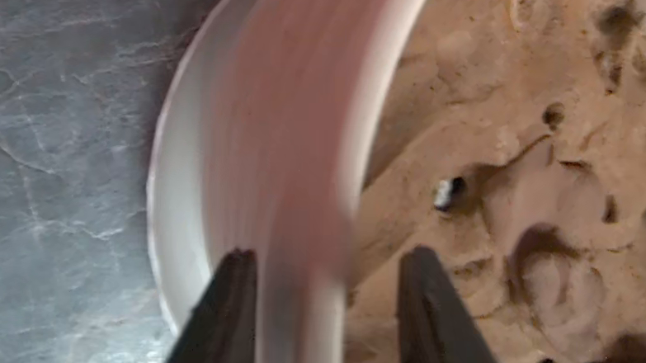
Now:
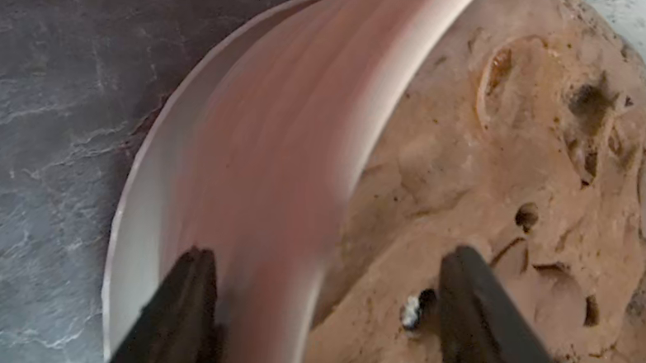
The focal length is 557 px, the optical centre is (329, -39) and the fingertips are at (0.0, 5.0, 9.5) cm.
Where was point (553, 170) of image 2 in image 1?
[580, 74]
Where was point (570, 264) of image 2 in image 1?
[593, 163]
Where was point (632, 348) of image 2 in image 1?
out of view
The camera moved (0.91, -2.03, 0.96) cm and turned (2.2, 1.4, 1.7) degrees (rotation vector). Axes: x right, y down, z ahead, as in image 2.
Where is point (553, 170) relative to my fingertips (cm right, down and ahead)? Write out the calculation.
Same point in image 1: (580, 74)
Lens distortion: small
Corrected for the turn = (580, 74) rotated by (-2.2, -1.4, -1.7) degrees = (569, 88)
Disparity in y = 88 - 170 = -82 px
Pixels from centre = 88 - (-39) = 127 px
Depth = (focal length * move down - pixels from centre * move ahead) / disparity = (557 * (-2.03) - 127 * 0.96) / (-82) = (-1130.71 - 121.92) / (-82) = -1252.63 / (-82) = 15.3 cm
Right of the camera: about 6.1 cm
Down from the camera: about 5.3 cm
From the fingertips = (right, down, depth) - fingertips = (6.1, 5.3, 15.3) - (0.0, 5.0, 9.5) = (6.1, 0.3, 5.8) cm
Between the fingers? no
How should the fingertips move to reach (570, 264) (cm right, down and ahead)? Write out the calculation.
Same point in image 1: (593, 163)
Lens distortion: small
Corrected for the turn = (593, 163) rotated by (-2.2, -1.4, -1.7) degrees = (586, 177)
Disparity in y = 177 - 264 = -87 px
Pixels from centre = 177 - (-39) = 216 px
Depth = (focal length * move down - pixels from centre * move ahead) / disparity = (557 * (-2.03) - 216 * 0.96) / (-87) = (-1130.71 - 207.36) / (-87) = -1338.07 / (-87) = 15.4 cm
Right of the camera: about 6.7 cm
Down from the camera: about 7.9 cm
From the fingertips = (right, down, depth) - fingertips = (6.7, 7.9, 15.4) - (0.0, 5.0, 9.5) = (6.7, 2.9, 5.9) cm
Between the fingers? no
